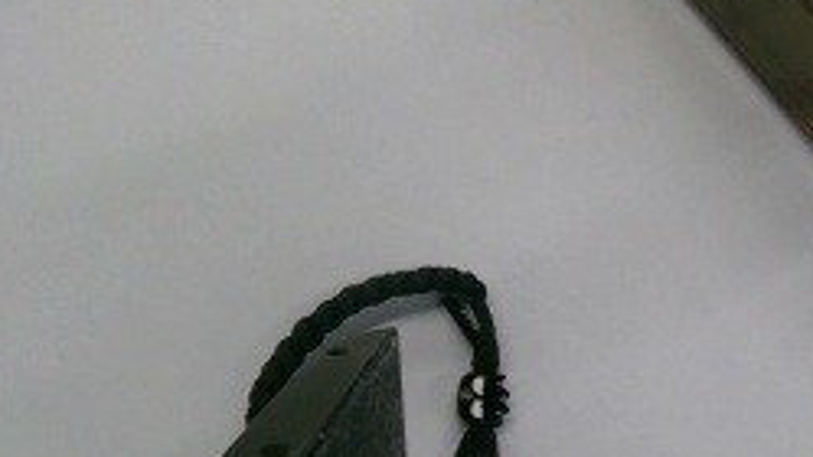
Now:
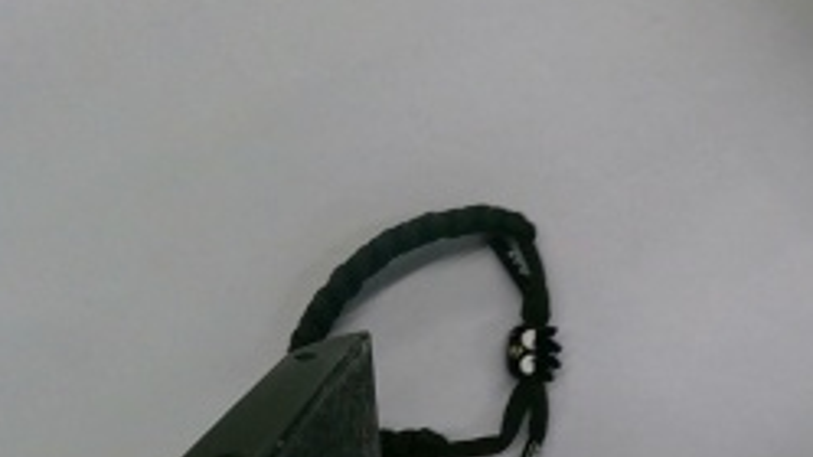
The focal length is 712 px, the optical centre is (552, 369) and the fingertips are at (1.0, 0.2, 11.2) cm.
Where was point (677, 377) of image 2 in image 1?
[620, 423]
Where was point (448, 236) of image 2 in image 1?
[405, 295]
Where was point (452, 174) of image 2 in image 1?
[409, 243]
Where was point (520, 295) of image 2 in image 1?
[471, 348]
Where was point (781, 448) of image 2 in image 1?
out of view
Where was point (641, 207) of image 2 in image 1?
[583, 272]
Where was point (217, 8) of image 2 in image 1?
[204, 102]
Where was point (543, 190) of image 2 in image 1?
[492, 259]
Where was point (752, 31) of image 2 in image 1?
[678, 126]
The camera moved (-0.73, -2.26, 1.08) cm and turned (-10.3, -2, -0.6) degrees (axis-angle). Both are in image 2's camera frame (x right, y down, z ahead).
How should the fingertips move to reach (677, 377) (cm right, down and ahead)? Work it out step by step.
Match in image 1: (620, 423)
Lens distortion: small
Without the rotation = (620, 423) rotated by (10.3, 2, 0.6) degrees = (646, 295)
Shift in y = 295 - 377 = -82 px
Pixels from centre = 295 - 369 = -74 px
Depth = (focal length · move down - pixels from centre · move ahead) / shift = (712 · (-2.26) - (-74) · 1.08) / (-82) = (-1609.12 - (-79.92)) / (-82) = -1529.2 / (-82) = 18.6 cm
Right of the camera = (x - centre x) · depth / focal length = (677 - 552) · 18.6 / 712 = 3.3 cm
Down from the camera = (y - centre y) · depth / focal length = (377 - 369) · 18.6 / 712 = 0.2 cm
Offset = (right, down, depth) - fingertips = (3.3, 0.2, 18.6) - (1.0, 0.2, 11.2) = (2.3, 0.0, 7.4) cm
Is that point where the fingertips would close? no
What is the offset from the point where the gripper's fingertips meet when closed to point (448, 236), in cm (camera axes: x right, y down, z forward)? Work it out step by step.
Match in image 1: (405, 295)
Lens distortion: small
Without the rotation = (405, 295) rotated by (10.3, 2, 0.6) degrees = (427, 161)
Shift in y = 161 - 236 = -75 px
Pixels from centre = 161 - 369 = -208 px
Depth = (focal length · move down - pixels from centre · move ahead) / shift = (712 · (-2.26) - (-208) · 1.08) / (-75) = (-1609.12 - (-224.64)) / (-75) = -1384.48 / (-75) = 18.5 cm
Right of the camera = (x - centre x) · depth / focal length = (448 - 552) · 18.5 / 712 = -2.7 cm
Down from the camera = (y - centre y) · depth / focal length = (236 - 369) · 18.5 / 712 = -3.5 cm
Offset = (right, down, depth) - fingertips = (-2.7, -3.5, 18.5) - (1.0, 0.2, 11.2) = (-3.7, -3.7, 7.3) cm
Is that point where the fingertips would close? no
